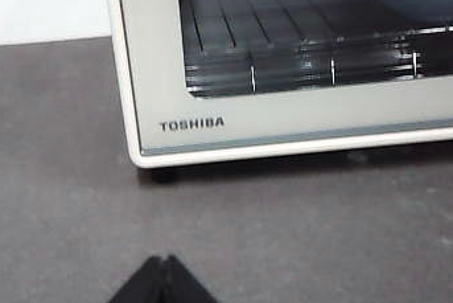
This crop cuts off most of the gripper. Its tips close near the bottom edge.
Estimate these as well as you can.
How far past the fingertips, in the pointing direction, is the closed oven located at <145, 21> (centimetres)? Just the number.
25.0

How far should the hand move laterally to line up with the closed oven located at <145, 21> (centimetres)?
1.0 left

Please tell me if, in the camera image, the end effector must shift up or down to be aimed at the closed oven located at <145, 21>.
up

